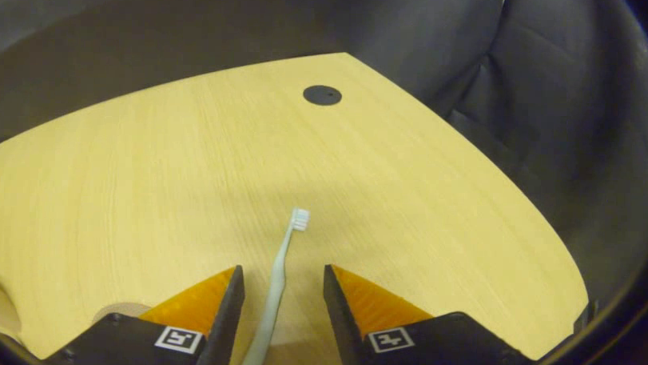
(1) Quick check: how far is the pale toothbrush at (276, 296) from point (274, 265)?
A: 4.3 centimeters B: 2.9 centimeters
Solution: B
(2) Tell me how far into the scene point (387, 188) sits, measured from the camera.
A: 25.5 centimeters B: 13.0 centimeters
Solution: A
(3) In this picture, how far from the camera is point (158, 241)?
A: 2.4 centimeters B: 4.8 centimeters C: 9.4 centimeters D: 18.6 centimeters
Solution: D
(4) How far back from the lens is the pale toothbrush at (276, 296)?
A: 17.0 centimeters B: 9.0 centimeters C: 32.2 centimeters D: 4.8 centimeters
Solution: A
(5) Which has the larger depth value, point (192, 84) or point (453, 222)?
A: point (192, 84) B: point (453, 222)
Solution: A
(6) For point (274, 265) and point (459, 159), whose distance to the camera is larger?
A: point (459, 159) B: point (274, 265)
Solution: A
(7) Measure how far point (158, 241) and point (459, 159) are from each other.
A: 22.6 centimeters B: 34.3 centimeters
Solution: B
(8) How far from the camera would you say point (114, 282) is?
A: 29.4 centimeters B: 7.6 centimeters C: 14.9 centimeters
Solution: C
